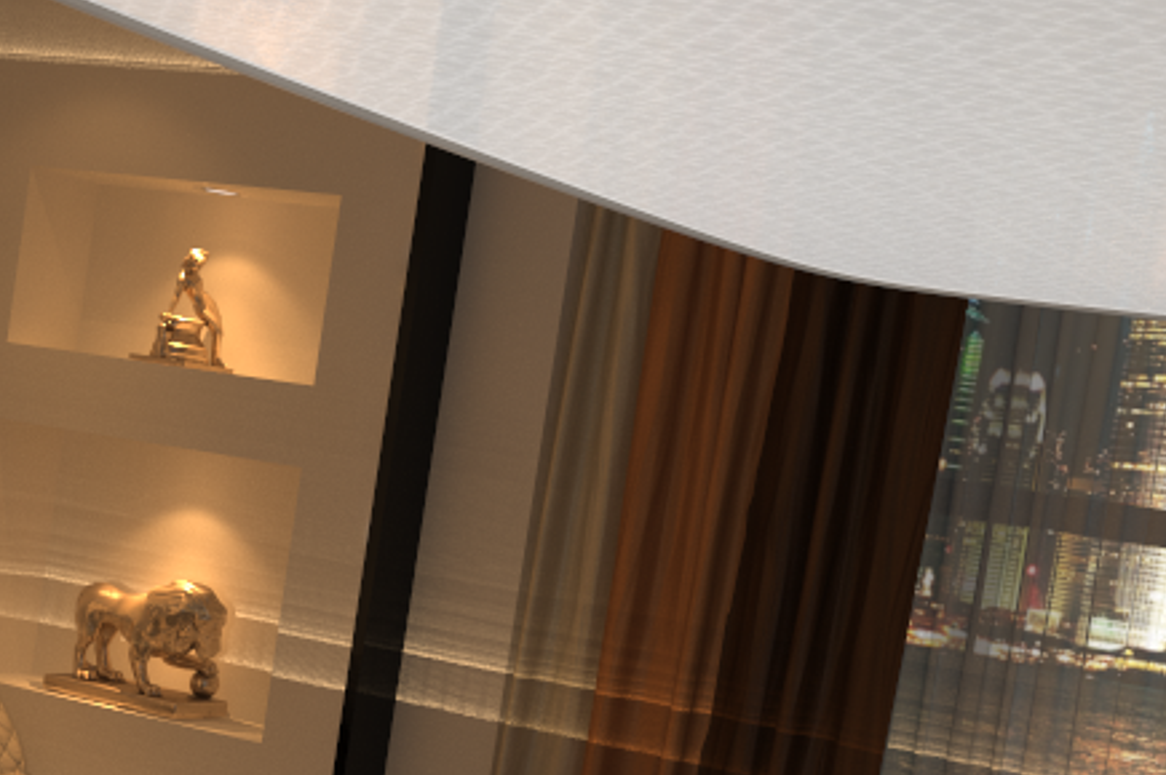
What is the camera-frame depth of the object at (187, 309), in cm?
471.6
